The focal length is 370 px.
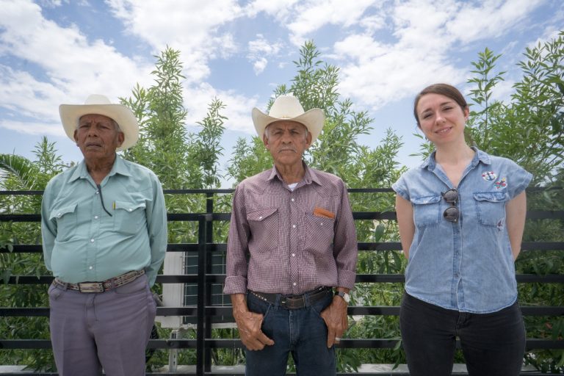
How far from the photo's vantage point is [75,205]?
1879 millimetres

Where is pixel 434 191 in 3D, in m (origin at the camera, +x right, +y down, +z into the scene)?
(0.65, 0.01, 1.56)

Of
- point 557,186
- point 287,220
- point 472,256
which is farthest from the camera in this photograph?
point 557,186

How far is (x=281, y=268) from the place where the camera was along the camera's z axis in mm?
1678

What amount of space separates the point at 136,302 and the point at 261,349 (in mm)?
681

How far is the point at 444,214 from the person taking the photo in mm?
1505

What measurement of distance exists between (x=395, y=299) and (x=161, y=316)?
2.01 meters

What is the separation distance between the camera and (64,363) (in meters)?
1.78

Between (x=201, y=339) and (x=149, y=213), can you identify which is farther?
(x=201, y=339)

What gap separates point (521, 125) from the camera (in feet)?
8.38

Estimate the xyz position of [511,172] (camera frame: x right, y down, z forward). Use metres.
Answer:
(0.97, -0.06, 1.54)

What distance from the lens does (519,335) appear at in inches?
57.8

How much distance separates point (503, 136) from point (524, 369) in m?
1.69

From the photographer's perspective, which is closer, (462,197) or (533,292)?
(462,197)

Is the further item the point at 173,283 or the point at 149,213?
the point at 173,283

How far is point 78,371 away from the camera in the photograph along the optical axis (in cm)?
182

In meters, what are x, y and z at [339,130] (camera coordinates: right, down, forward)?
(0.81, -0.81, 5.15)

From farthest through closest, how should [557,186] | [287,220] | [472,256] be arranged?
1. [557,186]
2. [287,220]
3. [472,256]

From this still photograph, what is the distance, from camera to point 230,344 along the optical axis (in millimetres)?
2508

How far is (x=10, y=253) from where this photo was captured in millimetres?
2840

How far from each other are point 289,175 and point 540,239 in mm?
1943

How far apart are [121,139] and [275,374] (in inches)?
60.5

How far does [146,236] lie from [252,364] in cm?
85
